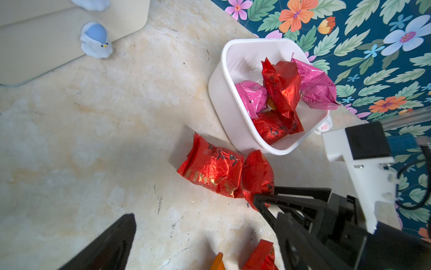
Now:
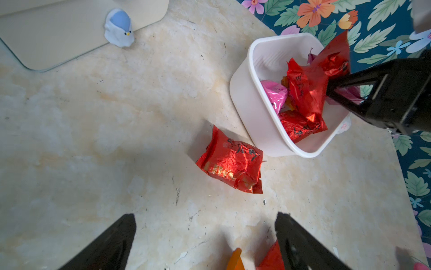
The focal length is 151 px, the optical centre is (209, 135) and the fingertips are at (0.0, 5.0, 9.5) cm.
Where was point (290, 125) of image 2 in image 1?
[267, 125]
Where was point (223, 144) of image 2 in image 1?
[204, 151]
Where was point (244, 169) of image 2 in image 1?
[225, 174]
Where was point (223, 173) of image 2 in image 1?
[204, 180]
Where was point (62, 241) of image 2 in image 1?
[38, 258]
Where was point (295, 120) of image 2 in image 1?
[273, 120]
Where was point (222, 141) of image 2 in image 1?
[202, 148]
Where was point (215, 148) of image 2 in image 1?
[196, 155]
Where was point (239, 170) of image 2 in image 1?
[220, 175]
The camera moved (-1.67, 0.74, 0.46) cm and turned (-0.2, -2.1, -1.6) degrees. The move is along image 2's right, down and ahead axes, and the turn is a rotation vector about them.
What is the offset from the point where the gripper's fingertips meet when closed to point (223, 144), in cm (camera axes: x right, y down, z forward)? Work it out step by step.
In image 1: (204, 151)
Lens distortion: small
Corrected for the turn = (204, 151) rotated by (0.2, 2.1, 1.6) degrees = (209, 150)
Disparity in x = 209 - 223 = -14 px
Pixels from centre = 209 - 209 = 0 px
Depth = (focal length * move right - pixels from centre * move ahead) / disparity = (151 * (-1.67) - 0 * 0.46) / (-14) = (-252.17 - 0) / (-14) = -252.17 / (-14) = 18.0 cm
Right of the camera = (x - centre x) * depth / focal length = (223 - 209) * 18.0 / 151 = 1.7 cm
Down from the camera = (y - centre y) * depth / focal length = (144 - 135) * 18.0 / 151 = 1.1 cm
From the fingertips = (right, down, depth) - fingertips = (1.7, 1.1, 18.0) - (0.0, 5.0, 9.5) = (1.7, -3.9, 8.5) cm
Between the fingers? no
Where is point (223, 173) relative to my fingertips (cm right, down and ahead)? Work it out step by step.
In image 1: (204, 180)
Lens distortion: small
Corrected for the turn = (204, 180) rotated by (0.2, 2.1, 1.6) degrees = (208, 179)
Disparity in x = 208 - 223 = -15 px
Pixels from centre = 208 - 209 = -1 px
Depth = (focal length * move right - pixels from centre * move ahead) / disparity = (151 * (-1.67) - (-1) * 0.46) / (-15) = (-252.17 - (-0.46)) / (-15) = -251.71 / (-15) = 16.8 cm
Right of the camera: about 1.5 cm
Down from the camera: about 4.0 cm
From the fingertips = (right, down, depth) - fingertips = (1.5, 4.0, 16.8) - (0.0, 5.0, 9.5) = (1.5, -1.0, 7.3) cm
Between the fingers? no
